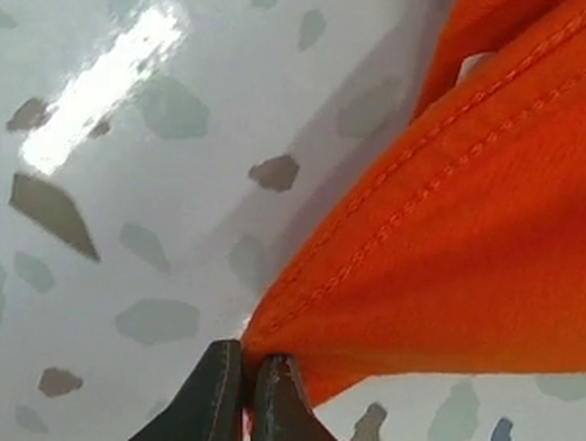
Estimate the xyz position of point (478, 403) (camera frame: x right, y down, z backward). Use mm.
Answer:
(47, 47, -192)

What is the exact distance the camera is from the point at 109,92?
16.7 cm

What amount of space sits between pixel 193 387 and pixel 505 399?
0.344ft

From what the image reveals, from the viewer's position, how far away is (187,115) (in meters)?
0.168

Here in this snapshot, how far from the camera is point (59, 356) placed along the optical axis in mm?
189

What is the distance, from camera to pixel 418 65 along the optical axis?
16.4 cm

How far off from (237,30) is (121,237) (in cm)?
5.5

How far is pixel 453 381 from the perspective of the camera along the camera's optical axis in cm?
19.0

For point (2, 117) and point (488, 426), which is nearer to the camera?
point (2, 117)

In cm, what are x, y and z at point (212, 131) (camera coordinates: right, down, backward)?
(-1.8, -2.0, -16.9)

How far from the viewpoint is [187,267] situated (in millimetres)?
180

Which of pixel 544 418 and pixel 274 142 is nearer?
pixel 274 142

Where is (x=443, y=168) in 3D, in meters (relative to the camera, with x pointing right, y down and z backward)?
(0.032, -0.011, -0.164)

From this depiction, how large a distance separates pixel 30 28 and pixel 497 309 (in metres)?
0.120

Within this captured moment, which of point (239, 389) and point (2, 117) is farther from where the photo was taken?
point (2, 117)

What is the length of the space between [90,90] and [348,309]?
0.075 metres

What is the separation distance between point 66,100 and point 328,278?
7.0 cm

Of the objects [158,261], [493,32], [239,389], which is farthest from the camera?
[158,261]

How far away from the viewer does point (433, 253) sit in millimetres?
169

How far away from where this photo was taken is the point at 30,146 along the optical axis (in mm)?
171

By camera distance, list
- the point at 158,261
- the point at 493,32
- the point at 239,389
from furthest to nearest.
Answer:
the point at 158,261 > the point at 493,32 > the point at 239,389

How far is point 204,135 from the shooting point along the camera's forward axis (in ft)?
0.556

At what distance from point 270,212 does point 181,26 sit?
0.046 meters
